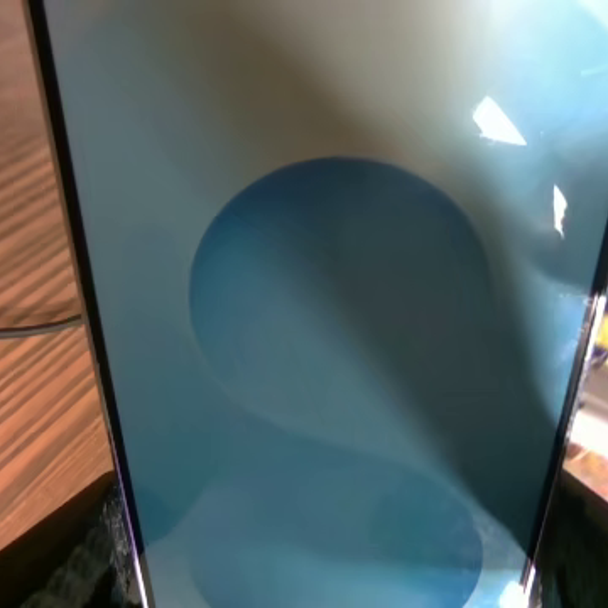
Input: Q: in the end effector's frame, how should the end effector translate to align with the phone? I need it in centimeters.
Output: right 0.2 cm, up 5.9 cm
